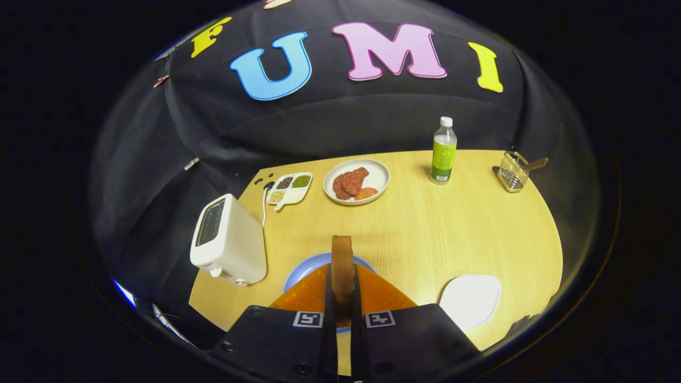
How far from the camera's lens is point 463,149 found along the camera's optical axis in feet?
2.001

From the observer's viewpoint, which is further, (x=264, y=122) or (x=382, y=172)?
(x=264, y=122)

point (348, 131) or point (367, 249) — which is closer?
point (367, 249)

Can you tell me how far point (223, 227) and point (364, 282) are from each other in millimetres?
311

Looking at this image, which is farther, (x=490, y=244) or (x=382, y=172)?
(x=382, y=172)

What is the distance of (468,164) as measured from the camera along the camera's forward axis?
18.96 inches

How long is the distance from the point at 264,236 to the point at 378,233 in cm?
31.9

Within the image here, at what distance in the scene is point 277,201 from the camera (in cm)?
54.8

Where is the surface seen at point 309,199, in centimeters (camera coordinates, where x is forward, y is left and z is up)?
(53.9, 11.0, -0.3)

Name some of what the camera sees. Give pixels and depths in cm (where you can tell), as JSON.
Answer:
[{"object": "green-labelled bottle", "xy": [443, 151], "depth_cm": 37.4}, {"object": "blue plate", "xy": [300, 272], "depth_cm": 33.1}, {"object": "wire utensil holder", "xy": [513, 170]}, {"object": "white tray", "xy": [471, 300], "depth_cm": 20.0}, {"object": "white toaster", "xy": [229, 247], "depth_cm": 26.7}, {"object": "wooden table", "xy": [425, 234], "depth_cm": 35.4}]

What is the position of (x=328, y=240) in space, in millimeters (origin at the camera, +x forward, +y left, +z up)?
(407, 40, -116)

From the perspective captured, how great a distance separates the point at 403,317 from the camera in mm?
60

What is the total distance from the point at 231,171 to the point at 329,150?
63.4 cm

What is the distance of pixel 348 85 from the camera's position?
0.473 meters

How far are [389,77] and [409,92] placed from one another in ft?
0.308

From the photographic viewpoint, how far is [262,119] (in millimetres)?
608

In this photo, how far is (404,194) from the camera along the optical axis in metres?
0.458

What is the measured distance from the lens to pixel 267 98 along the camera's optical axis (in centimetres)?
51.9
